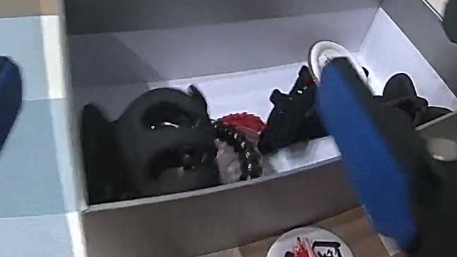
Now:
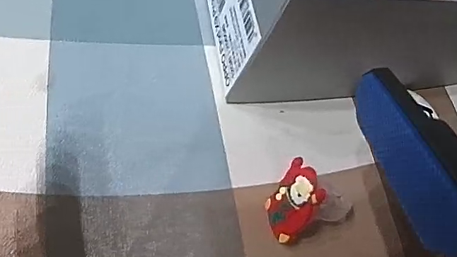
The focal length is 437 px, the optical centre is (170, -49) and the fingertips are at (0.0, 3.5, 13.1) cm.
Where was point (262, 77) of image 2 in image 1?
[115, 253]
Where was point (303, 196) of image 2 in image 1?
out of view
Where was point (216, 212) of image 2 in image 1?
out of view
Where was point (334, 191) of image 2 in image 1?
out of view
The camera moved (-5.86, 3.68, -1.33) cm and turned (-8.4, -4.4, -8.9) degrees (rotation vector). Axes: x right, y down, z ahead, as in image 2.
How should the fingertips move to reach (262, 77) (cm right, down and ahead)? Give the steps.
Match in image 1: (115, 253)
Lens distortion: too large to triangulate
Estimated depth: about 14.9 cm
Right of the camera: about 3.3 cm
Down from the camera: about 4.5 cm
Offset = (right, down, depth) - fingertips = (3.3, 4.5, 14.9) - (0.0, 3.5, 13.1) = (3.3, 1.0, 1.8) cm
Would closing now pinch that exact spot? maybe
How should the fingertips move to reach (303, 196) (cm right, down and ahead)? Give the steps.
Match in image 1: out of view, so can't triangulate
Estimated depth: about 11.9 cm
Right of the camera: about 4.3 cm
Down from the camera: about 7.8 cm
Offset = (right, down, depth) - fingertips = (4.3, 7.8, 11.9) - (0.0, 3.5, 13.1) = (4.3, 4.3, -1.2) cm
Would closing now pinch that exact spot? no
